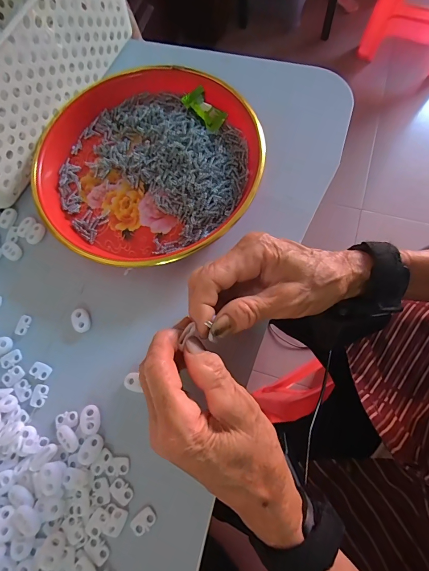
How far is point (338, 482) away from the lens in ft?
1.186

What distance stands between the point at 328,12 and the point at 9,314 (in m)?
1.675

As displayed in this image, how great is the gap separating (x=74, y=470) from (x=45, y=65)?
0.350 metres

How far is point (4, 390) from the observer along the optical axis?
274mm

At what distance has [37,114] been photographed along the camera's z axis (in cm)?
31.4

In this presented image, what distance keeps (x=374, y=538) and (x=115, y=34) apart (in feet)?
1.923

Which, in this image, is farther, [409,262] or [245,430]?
[409,262]

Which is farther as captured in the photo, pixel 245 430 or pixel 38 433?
pixel 38 433

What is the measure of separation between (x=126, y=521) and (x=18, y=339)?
17.5cm

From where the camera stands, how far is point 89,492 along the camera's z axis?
0.245 m

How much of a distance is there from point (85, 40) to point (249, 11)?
1.276 metres

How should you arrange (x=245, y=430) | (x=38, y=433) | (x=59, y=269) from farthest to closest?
(x=59, y=269) > (x=38, y=433) > (x=245, y=430)

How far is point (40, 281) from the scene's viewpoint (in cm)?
31.0

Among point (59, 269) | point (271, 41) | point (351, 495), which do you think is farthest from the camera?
point (271, 41)

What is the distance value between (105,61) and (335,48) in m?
1.412

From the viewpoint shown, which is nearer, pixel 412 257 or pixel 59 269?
pixel 412 257

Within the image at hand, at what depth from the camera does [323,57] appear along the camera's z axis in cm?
142.3

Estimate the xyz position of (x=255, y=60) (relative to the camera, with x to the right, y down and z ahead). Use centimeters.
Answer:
(4.6, -25.4, 36.9)

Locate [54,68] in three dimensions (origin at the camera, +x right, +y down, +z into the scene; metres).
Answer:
(-0.152, -0.206, 0.310)

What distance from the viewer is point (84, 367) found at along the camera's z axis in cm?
27.9

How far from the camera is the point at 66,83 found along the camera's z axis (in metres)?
0.330

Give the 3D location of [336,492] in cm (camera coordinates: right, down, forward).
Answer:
(13.3, 22.7, 35.9)

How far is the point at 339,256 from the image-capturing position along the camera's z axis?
244mm
